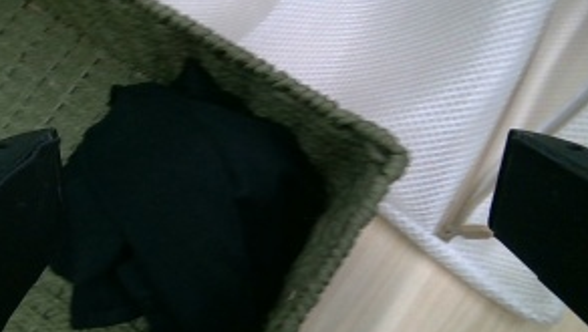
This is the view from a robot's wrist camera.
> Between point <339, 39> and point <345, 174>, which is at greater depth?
point <339, 39>
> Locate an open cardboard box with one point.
not in frame
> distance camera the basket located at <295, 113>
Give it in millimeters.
189
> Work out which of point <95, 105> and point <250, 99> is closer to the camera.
point <250, 99>
